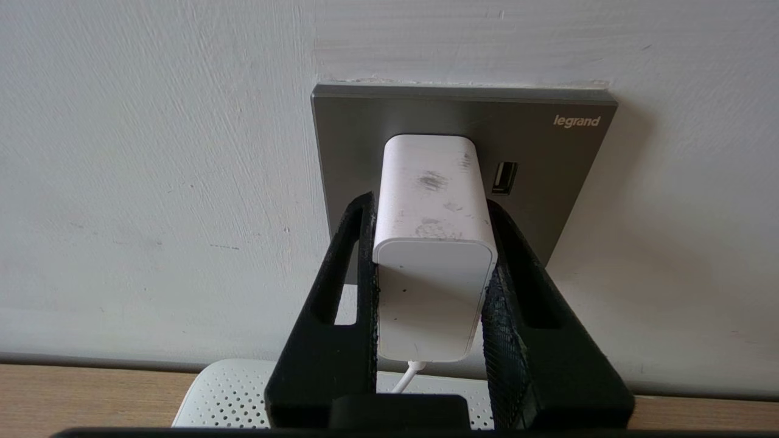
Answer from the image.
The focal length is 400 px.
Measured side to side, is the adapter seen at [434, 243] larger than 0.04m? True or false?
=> False
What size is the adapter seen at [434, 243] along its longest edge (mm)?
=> 69mm, roughly.
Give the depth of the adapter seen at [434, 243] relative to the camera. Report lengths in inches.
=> The depth is 3.6in.
